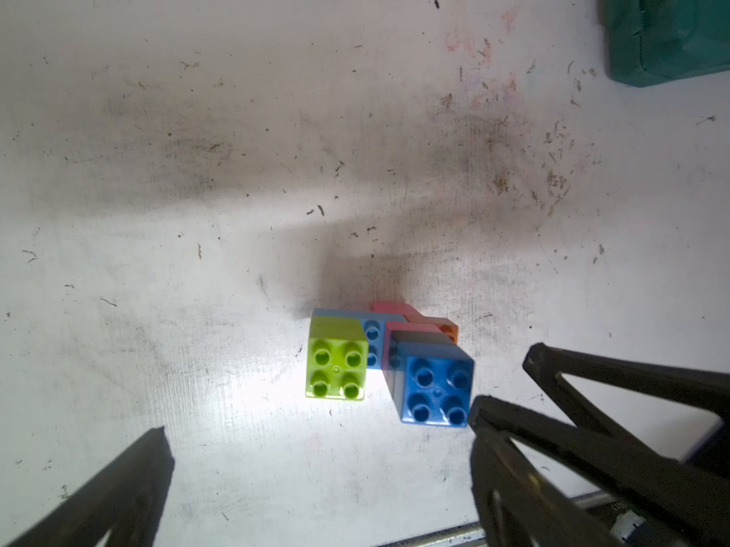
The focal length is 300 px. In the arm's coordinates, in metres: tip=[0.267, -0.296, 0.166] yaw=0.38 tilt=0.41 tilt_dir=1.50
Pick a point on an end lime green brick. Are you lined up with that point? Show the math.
End lime green brick: pixel (338, 340)
Spot straight below the gripper: (284, 321)
Offset right in the image ≈ 0.026 m
Offset up in the image ≈ 0.006 m, ignoring height (the point only appears below the landing spot because of the viewpoint)
Image right, in the arm's axes = (cos(yaw), sin(yaw)) = (cos(0.38), sin(0.38)) = (0.929, 0.371)
Image up, in the arm's axes = (-sin(yaw), cos(yaw)) = (-0.371, 0.929)
Move = offset right × image right + offset up × image up = 0.026 × (0.929, 0.371) + 0.006 × (-0.371, 0.929) = (0.022, 0.015) m
Goal = tip + move = (0.267, -0.296) + (0.022, 0.015) = (0.289, -0.281) m
Distance to move = √(0.022² + 0.015²) = 0.027 m
Lined up (within 0.02 m)? 0.027 ≥ 0.02, so no
